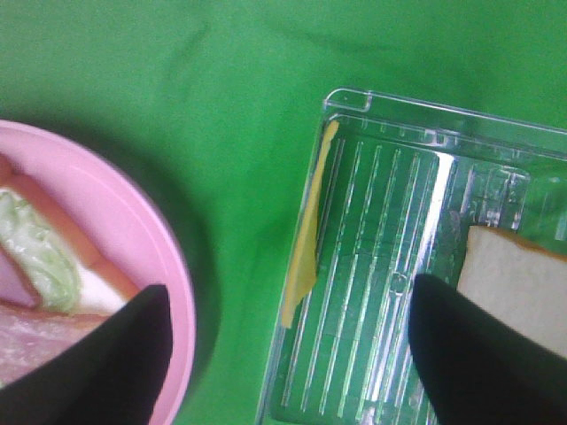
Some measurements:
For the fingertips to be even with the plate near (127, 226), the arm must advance 12.2 cm.
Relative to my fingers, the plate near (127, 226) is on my left.
